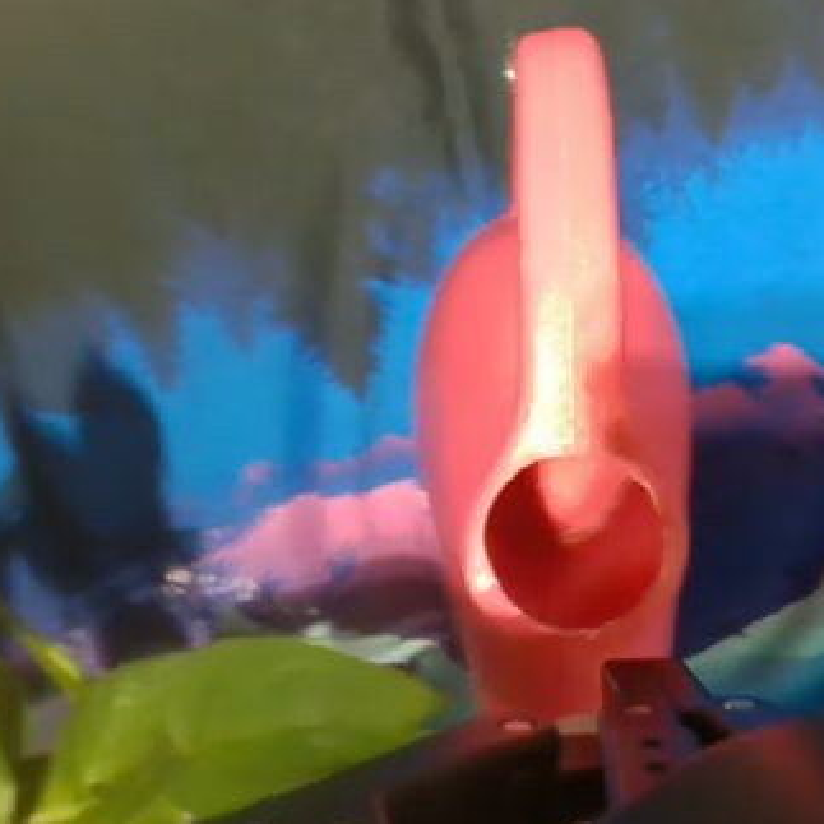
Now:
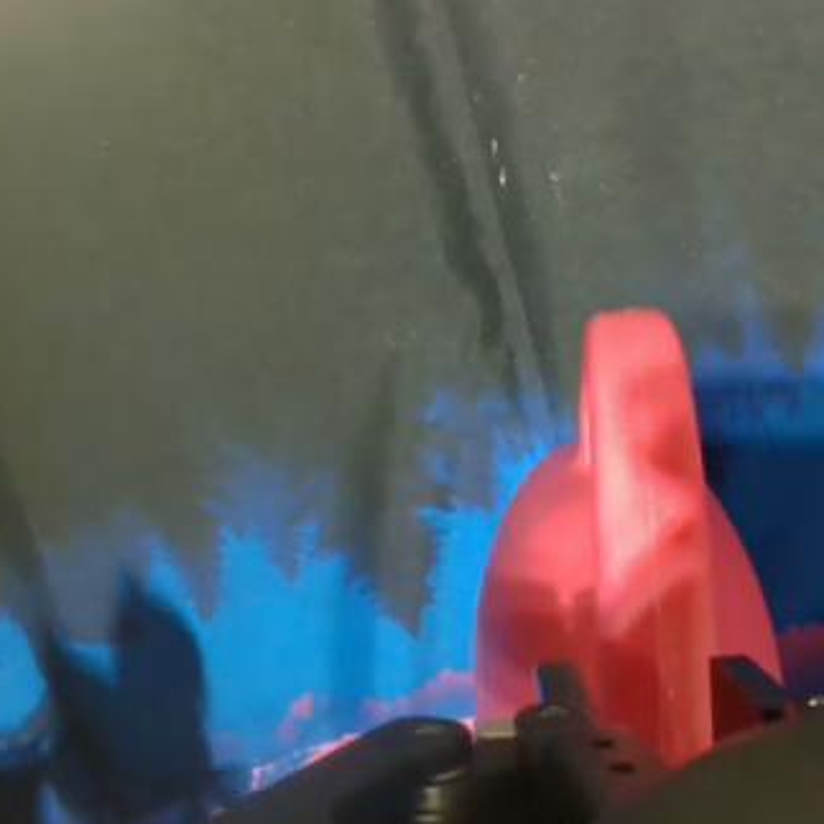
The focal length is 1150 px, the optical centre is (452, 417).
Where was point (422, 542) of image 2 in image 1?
[367, 313]
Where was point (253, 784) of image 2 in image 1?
[213, 546]
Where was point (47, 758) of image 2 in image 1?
[16, 527]
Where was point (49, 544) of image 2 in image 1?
[15, 320]
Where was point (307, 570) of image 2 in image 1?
[261, 342]
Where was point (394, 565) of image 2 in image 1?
[342, 335]
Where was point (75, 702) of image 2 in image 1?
[42, 472]
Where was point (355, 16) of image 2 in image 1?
out of view
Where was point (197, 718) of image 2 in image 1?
[159, 484]
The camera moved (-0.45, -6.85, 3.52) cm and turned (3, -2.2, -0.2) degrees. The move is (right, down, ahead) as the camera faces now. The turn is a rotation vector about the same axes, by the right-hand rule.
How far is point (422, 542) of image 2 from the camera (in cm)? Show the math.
In image 1: (367, 313)
Lens distortion: small
With the camera's turn undone = (367, 313) rotated by (-3, 2.2, 0.2) degrees = (412, 373)
Shift in y = 373 − 542 = -169 px
Pixels from centre = 373 − 417 = -44 px
Depth = (focal length × move down − pixels from centre × move ahead) ÷ shift = (1150 × (-6.85) − (-44) × 3.52) ÷ (-169) = (-7877.5 − (-154.88)) ÷ (-169) = -7722.62 ÷ (-169) = 45.7 cm
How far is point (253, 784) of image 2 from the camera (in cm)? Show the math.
In image 1: (213, 546)
Lens distortion: small
With the camera's turn undone = (213, 546) rotated by (-3, 2.2, 0.2) degrees = (257, 605)
Shift in y = 605 − 784 = -179 px
Pixels from centre = 605 − 417 = 188 px
Depth = (focal length × move down − pixels from centre × move ahead) ÷ shift = (1150 × (-6.85) − 188 × 3.52) ÷ (-179) = (-7877.5 − 661.76) ÷ (-179) = -8539.26 ÷ (-179) = 47.7 cm
